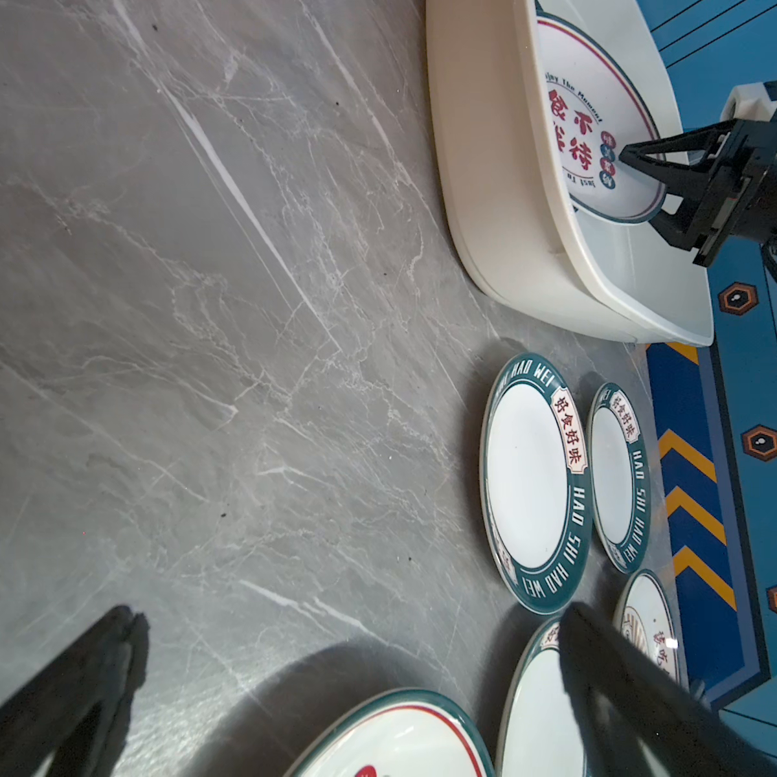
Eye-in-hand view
Which of the image's two halves, left or right, should you print if you want the part of the white plastic bin located at [588, 273] in the print? Format: JSON
Answer: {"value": "right"}
Does the left half of the photo contain less or more of the white plastic bin located at [588, 273] than the right half? Format: JSON
Answer: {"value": "less"}
